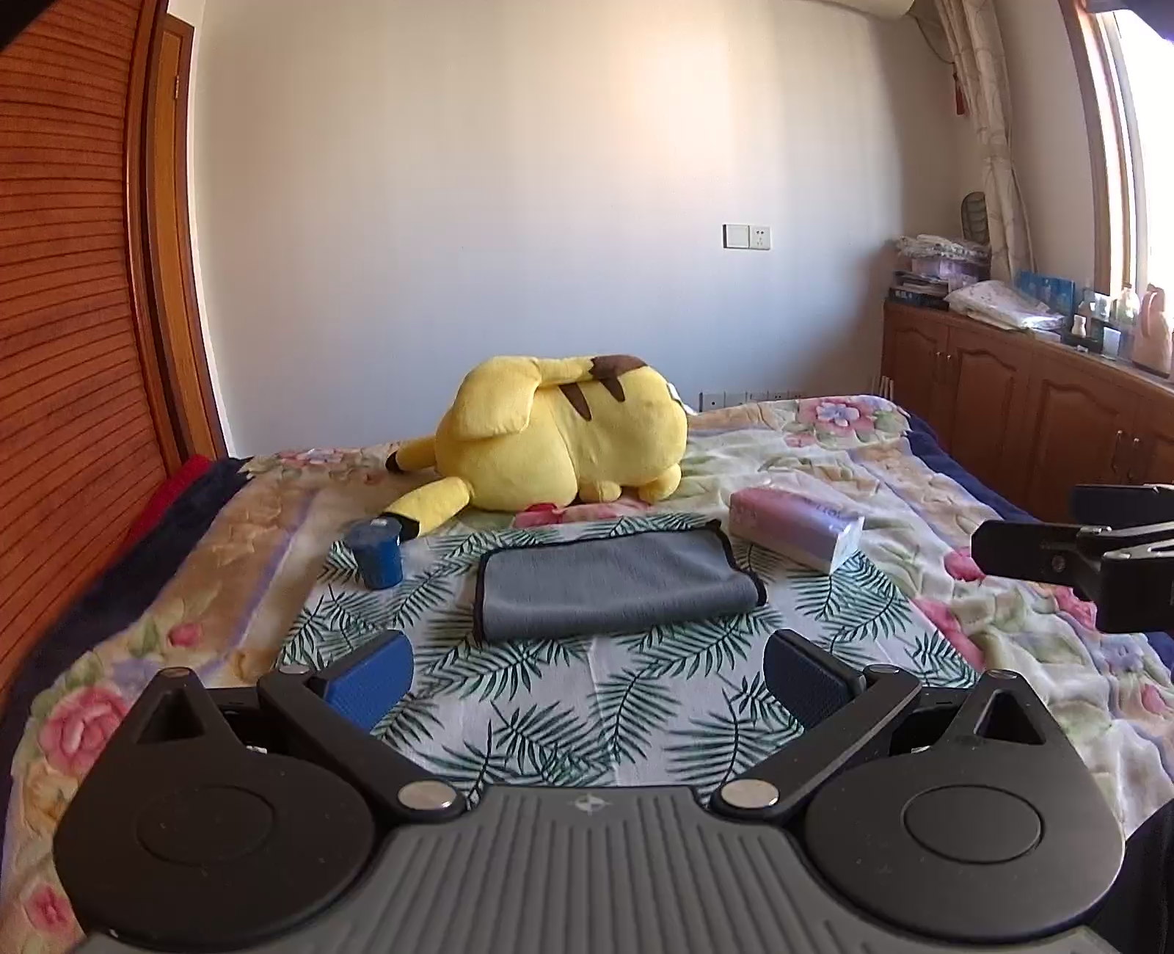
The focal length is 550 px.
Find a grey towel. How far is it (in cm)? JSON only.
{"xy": [617, 584], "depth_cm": 57.4}
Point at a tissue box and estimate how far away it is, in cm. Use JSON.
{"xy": [800, 528], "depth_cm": 59.9}
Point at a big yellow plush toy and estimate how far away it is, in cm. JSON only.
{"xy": [532, 432], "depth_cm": 76.6}
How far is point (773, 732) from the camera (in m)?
0.392
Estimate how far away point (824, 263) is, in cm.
167.7
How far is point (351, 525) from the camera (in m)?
0.767
